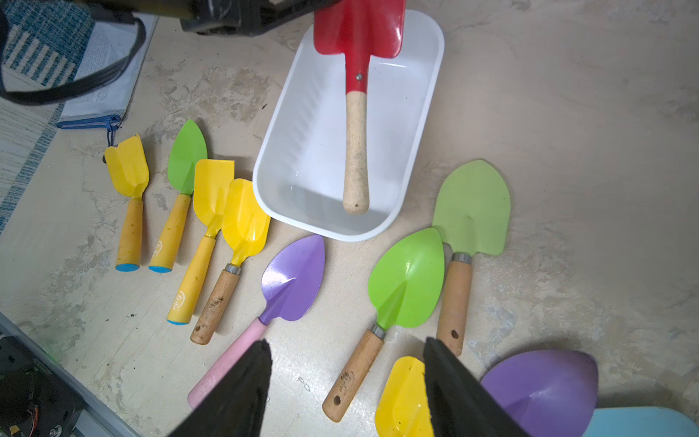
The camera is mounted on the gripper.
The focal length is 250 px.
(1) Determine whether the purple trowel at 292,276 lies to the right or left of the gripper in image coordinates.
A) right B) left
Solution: B
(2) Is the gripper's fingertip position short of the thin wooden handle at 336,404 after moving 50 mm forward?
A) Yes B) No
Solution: A
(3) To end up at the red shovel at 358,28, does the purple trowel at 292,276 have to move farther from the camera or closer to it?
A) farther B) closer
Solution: B
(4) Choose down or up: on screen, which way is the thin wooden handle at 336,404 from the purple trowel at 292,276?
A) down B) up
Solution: A
